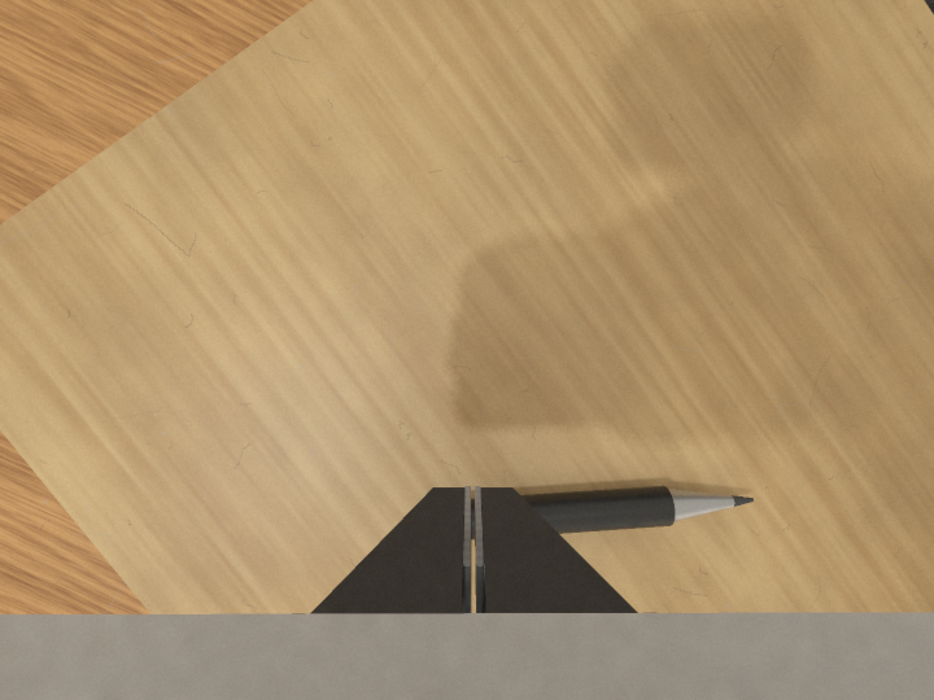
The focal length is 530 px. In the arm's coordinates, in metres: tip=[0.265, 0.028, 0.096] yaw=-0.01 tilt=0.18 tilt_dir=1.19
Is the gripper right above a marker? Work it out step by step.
Marker: at (623, 508)
Where the gripper would land: (454, 425)
Gap right in the picture: about 0.070 m
Gap up in the picture: about -0.033 m
Picture right, in the arm's axes = (cos(yaw), sin(yaw)) = (cos(-0.01), sin(-0.01)) = (1.000, -0.010)
Picture up, in the arm's axes = (-sin(yaw), cos(yaw)) = (0.010, 1.000)
Move = gap right * picture right + gap up * picture up = 0.070 * (1.000, -0.010) + (-0.033) * (0.010, 1.000) = (0.070, -0.034) m
Goal = tip + move = (0.265, 0.028) + (0.070, -0.034) = (0.335, -0.006) m
Distance to move = sqrt(0.070^2 + (-0.034)^2) = 0.078 m
Lined up (within 0.02 m)? 0.078 >= 0.02, so no
